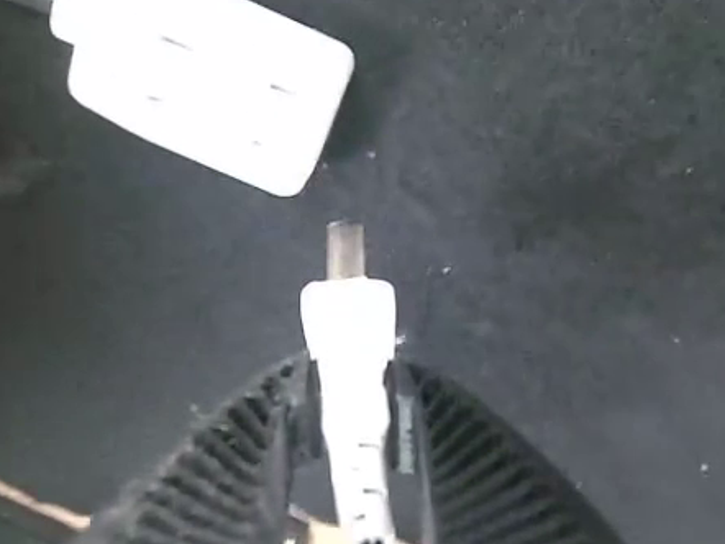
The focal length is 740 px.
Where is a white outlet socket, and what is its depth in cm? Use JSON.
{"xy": [200, 71], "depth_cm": 14.0}
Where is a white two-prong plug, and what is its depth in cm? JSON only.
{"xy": [351, 328], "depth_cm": 12.9}
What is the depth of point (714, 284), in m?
0.17
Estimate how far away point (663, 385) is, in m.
0.19
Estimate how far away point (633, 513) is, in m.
0.21
